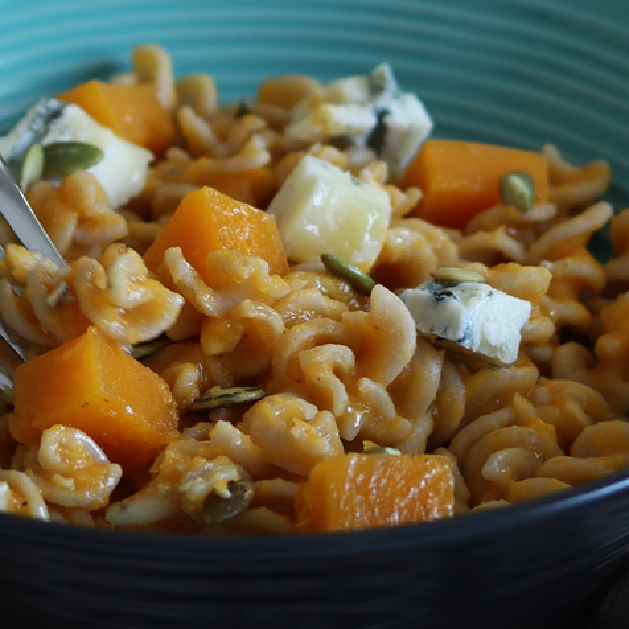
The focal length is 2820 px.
> longest dimension the orange squash chunk at (95, 398)
In inches, please.
0.9 in
